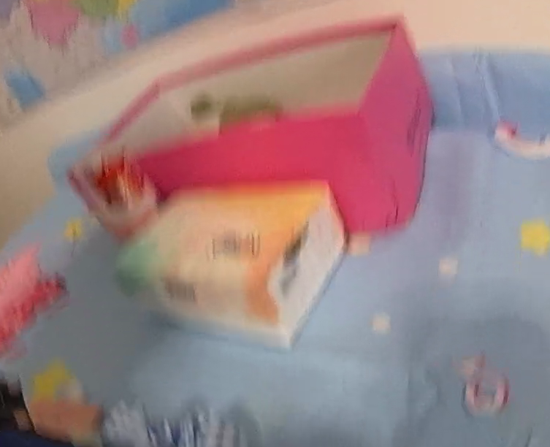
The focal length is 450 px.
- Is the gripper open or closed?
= Can't tell; no gripper is clearly visible.
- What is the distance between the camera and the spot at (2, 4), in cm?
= 57.7
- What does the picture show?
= A blurry view of an open pink box, a smaller white and orange box, and a small container with something red in it, on a light blue patterned cloth.
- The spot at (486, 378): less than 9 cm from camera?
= no
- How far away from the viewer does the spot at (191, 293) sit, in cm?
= 25.0
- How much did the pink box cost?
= Can't tell from the photo.
